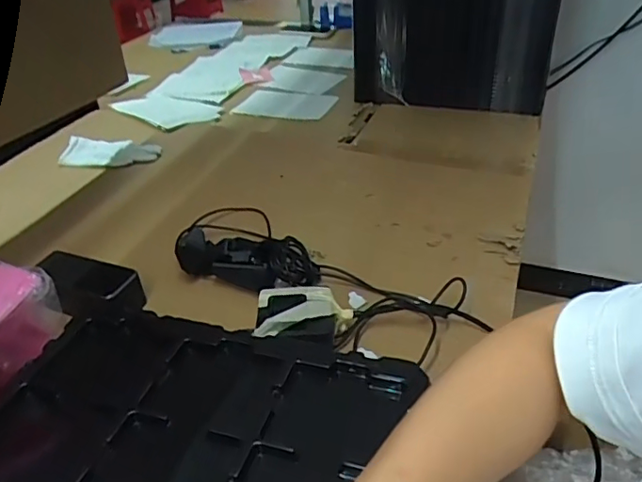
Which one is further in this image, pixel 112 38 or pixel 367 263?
pixel 112 38

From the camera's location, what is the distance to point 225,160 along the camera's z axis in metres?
0.93

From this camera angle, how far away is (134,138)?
1011mm

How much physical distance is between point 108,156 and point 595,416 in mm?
859

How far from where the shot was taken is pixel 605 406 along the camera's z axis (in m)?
0.31

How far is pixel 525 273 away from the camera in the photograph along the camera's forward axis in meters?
1.55

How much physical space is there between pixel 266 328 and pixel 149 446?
167 millimetres

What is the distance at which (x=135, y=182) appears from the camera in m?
0.91

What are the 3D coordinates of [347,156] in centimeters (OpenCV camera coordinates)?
(4.5, -14.0, 90.5)

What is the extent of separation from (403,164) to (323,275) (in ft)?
1.00

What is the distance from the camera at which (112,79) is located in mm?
950

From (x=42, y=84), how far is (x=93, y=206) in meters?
0.25

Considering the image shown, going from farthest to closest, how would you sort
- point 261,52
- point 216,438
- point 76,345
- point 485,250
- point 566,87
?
point 261,52 → point 566,87 → point 485,250 → point 76,345 → point 216,438

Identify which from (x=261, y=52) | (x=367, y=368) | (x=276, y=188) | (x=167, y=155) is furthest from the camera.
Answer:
(x=261, y=52)

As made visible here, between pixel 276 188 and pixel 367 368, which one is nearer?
pixel 367 368

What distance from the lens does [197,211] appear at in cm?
81.7

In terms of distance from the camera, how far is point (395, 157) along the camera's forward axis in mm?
904

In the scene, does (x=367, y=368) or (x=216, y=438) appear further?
(x=367, y=368)

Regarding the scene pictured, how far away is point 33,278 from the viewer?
50.8 centimetres

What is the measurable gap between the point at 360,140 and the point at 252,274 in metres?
0.41

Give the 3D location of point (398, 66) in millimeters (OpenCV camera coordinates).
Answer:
(163, -366, 1141)

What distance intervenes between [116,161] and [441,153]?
55.5 cm

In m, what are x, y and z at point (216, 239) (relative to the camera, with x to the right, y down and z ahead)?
(-0.137, -0.002, 0.716)
